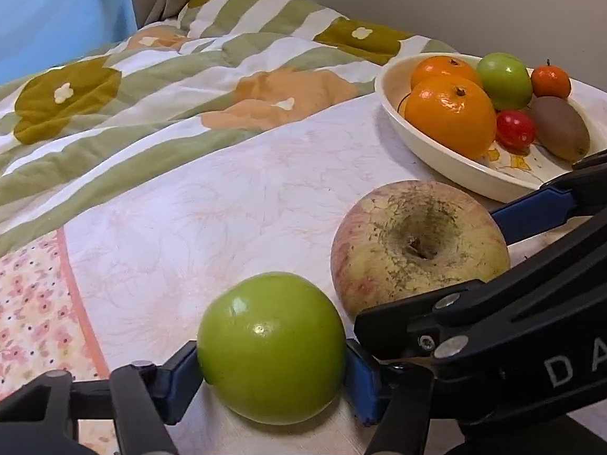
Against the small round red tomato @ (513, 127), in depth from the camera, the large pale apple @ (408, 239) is closer.
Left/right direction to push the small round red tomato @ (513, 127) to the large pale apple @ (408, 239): left.
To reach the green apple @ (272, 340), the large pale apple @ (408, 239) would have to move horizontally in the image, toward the left.
